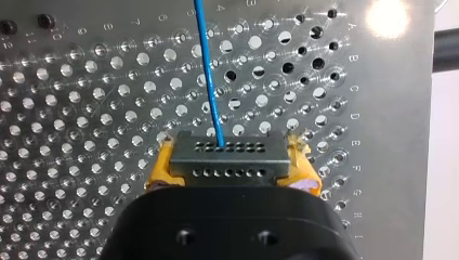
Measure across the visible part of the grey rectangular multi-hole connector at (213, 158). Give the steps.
True span ~ 4.2 cm
Edges: (171, 158), (288, 158)
Apparent span = 288 - 171 = 117 px
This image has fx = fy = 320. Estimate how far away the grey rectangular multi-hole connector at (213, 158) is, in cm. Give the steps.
Distance from the camera = focal length * true span / apparent span = 320 * 4.2 / 117 = 11.5 cm
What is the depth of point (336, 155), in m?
0.243
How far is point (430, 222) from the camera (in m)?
0.279
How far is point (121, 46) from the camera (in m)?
0.232
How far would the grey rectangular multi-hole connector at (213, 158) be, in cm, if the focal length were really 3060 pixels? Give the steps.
Distance from the camera = focal length * true span / apparent span = 3060 * 4.2 / 117 = 109.8 cm
